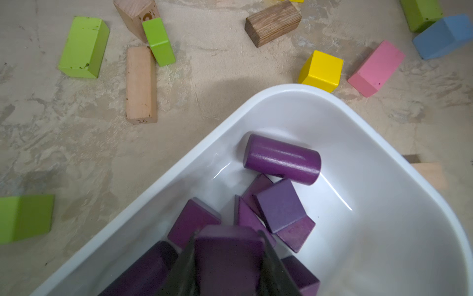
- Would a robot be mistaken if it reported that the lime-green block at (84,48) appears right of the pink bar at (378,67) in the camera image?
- Yes.
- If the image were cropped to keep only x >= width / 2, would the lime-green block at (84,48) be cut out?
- Yes.
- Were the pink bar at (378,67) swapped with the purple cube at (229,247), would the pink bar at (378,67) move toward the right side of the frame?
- No.
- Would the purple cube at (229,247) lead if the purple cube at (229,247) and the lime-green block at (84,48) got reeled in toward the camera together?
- Yes.
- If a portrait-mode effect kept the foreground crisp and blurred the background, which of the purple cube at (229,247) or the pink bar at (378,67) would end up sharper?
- The purple cube.
